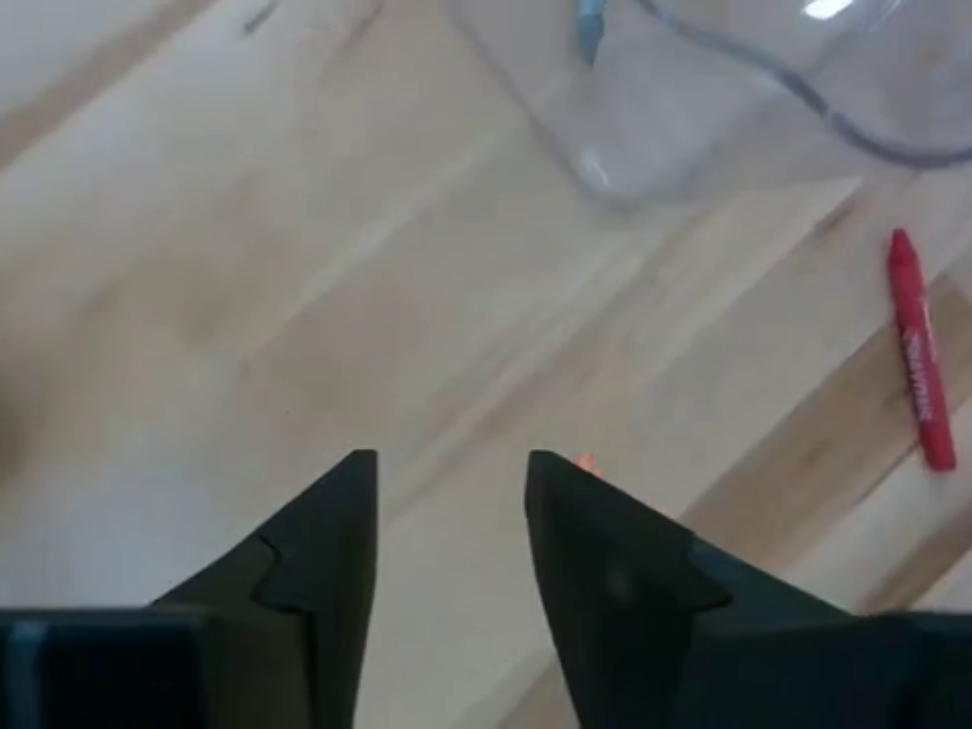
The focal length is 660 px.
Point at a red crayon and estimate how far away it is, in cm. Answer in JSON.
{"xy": [906, 264], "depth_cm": 22.6}
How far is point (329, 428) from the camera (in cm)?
20.7
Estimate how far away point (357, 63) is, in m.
0.20
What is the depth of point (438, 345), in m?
0.21
